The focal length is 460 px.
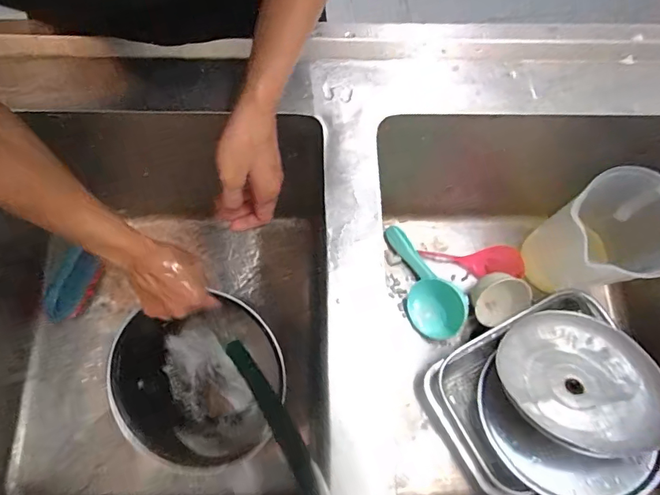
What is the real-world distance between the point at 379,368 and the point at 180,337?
0.329 meters

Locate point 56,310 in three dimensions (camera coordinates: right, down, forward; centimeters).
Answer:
(-41.4, 9.5, 66.9)

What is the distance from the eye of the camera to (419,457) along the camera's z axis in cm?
70.3

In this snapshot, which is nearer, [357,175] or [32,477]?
[357,175]

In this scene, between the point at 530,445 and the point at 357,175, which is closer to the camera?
the point at 357,175

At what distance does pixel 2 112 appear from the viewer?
40.3 centimetres

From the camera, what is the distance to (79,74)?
0.556 meters

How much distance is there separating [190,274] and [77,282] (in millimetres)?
258

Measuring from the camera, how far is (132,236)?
50.8 cm

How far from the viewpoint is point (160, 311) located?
0.551m

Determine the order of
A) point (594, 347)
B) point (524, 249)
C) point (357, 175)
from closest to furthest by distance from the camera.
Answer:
point (357, 175) → point (594, 347) → point (524, 249)

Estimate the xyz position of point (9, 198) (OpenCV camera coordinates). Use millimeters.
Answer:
(-303, -46, 419)

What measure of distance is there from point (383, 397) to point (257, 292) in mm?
273

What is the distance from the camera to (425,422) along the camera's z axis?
0.715m

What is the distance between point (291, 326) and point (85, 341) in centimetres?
32.8

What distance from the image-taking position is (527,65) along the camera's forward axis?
1.903 feet

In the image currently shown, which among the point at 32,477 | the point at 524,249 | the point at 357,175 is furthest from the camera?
the point at 524,249

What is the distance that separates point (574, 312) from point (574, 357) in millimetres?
73

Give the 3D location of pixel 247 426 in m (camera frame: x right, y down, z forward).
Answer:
(-0.124, 0.270, 0.675)

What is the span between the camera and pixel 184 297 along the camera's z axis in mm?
546

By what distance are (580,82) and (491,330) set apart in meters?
0.368

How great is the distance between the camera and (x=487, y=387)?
68.8 centimetres

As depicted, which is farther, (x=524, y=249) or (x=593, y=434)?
(x=524, y=249)
